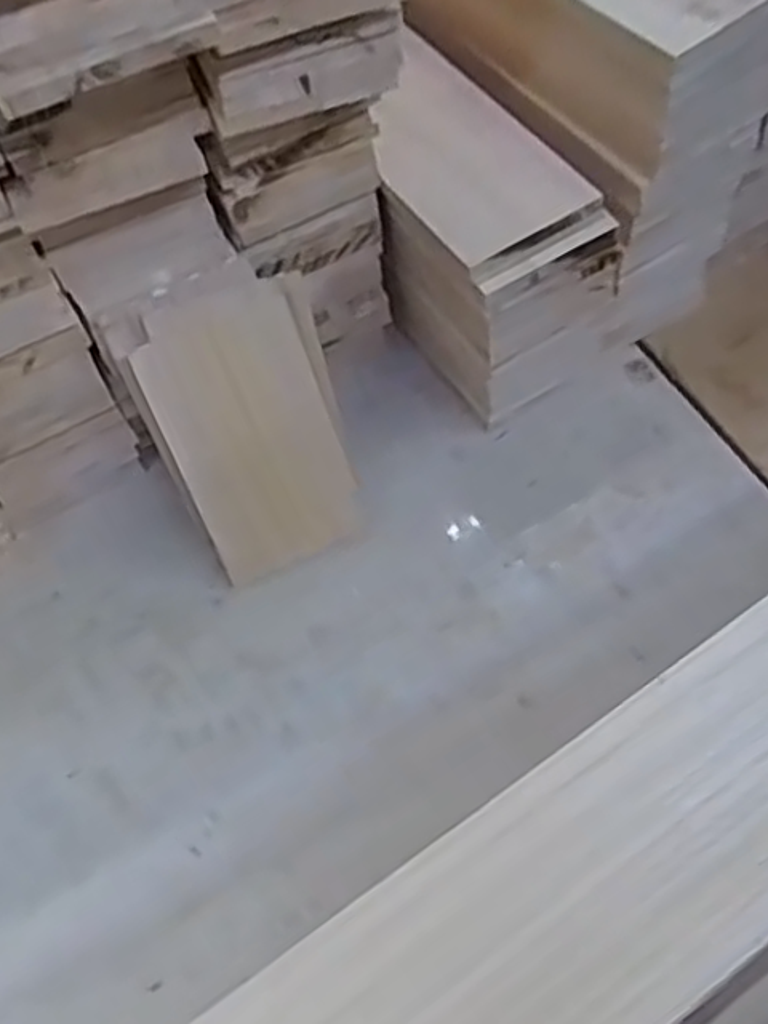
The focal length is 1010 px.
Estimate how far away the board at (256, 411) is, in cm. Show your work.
Opposite edges: (203, 292), (284, 567)
True size ≈ 13.8 cm
Apparent size = √((284 − 203)² + (567 − 292)²) = 287 px
Distance from the camera = focal length × true size / apparent size = 1010 × 13.8 / 287 = 48.6 cm
